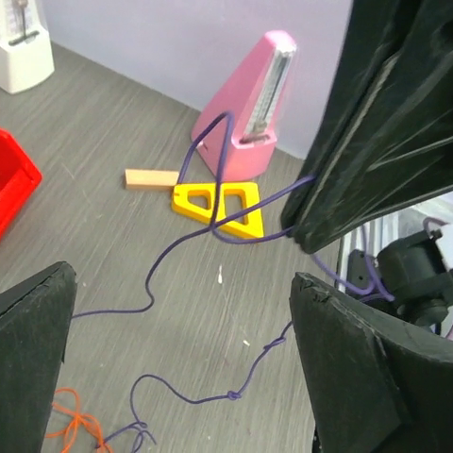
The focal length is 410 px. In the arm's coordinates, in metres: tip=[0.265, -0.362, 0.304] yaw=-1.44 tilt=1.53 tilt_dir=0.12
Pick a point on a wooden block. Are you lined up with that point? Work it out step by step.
Wooden block: pixel (143, 179)
Where the gripper would land if it went straight down: (106, 434)
Gap right in the picture ≈ 0.011 m
Gap up in the picture ≈ 0.308 m
Picture right, in the arm's axes = (cos(yaw), sin(yaw)) = (cos(-1.44), sin(-1.44)) = (0.130, -0.991)
Picture up, in the arm's axes = (-sin(yaw), cos(yaw)) = (0.991, 0.130)
Move = gap right × picture right + gap up × picture up = 0.011 × (0.130, -0.991) + 0.308 × (0.991, 0.130) = (0.307, 0.029) m
Goal = tip + move = (0.265, -0.362) + (0.307, 0.029) = (0.572, -0.333) m
Distance to move = √(0.307² + 0.029²) = 0.308 m
Lined up (within 0.02 m)? 0.308 ≥ 0.02, so no
